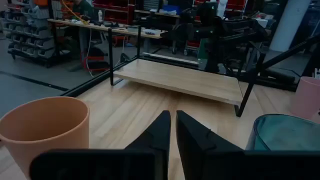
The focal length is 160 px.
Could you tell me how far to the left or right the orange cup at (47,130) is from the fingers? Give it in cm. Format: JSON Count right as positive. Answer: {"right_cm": -16.0}
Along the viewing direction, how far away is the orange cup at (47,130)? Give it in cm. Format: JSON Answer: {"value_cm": 21.1}
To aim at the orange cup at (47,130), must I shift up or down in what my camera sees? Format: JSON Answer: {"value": "down"}
